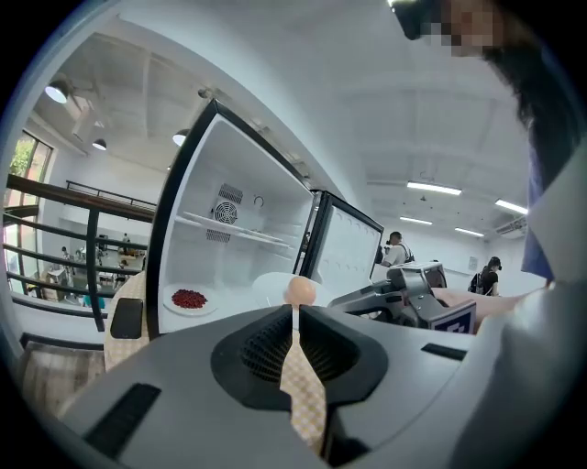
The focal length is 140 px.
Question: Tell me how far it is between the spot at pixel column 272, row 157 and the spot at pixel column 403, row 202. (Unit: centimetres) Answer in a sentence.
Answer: I'd say 572.3 cm.

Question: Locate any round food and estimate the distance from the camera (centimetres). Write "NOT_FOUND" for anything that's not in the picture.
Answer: column 300, row 289, 19.7 cm

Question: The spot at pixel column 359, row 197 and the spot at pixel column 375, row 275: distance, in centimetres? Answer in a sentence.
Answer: They're about 284.3 cm apart.

